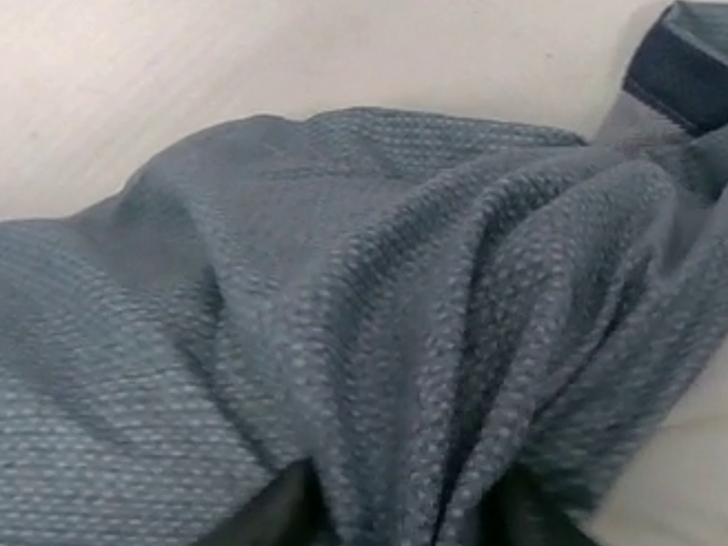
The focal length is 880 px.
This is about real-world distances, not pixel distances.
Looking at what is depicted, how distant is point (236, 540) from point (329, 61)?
0.231 m

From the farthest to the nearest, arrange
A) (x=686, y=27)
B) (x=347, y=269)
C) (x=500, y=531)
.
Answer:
(x=686, y=27) → (x=347, y=269) → (x=500, y=531)

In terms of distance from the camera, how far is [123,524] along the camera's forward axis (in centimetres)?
15.7

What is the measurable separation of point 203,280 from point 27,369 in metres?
0.041

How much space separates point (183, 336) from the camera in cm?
18.4

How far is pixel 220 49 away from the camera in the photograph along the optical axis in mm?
317

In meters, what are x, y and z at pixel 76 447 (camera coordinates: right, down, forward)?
(-0.055, 0.034, 0.170)

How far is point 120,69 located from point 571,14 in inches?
6.16

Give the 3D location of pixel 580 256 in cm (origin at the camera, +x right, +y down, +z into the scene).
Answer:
(4.1, -0.3, 16.4)

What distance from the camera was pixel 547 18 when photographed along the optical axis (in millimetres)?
300

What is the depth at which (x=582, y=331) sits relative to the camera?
161 mm

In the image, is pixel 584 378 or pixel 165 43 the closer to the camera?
pixel 584 378

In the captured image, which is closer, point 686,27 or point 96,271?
point 96,271

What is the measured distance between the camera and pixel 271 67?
314 millimetres

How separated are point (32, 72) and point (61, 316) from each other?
158 mm

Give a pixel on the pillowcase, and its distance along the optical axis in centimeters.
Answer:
(69, 409), 17.7 centimeters

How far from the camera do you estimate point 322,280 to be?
15.7cm

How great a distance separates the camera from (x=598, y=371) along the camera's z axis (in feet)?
0.519
